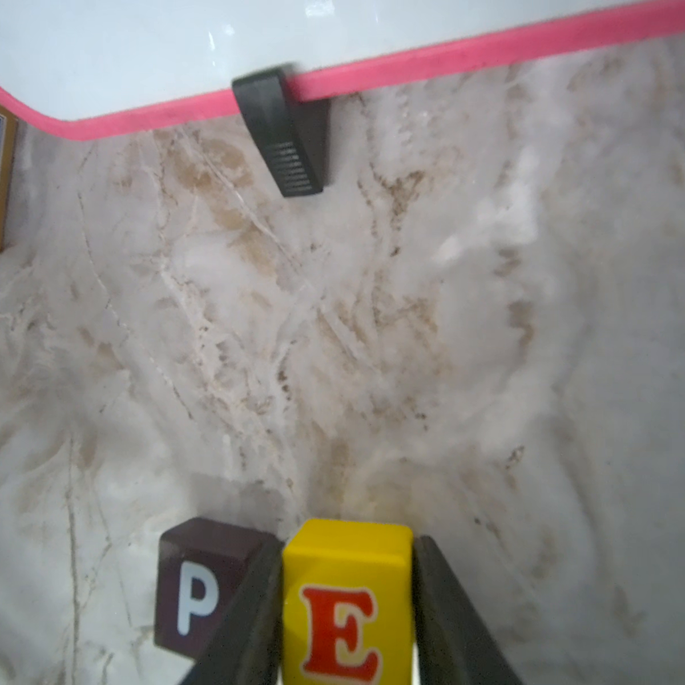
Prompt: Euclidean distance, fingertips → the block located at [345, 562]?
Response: roughly 0.018 metres

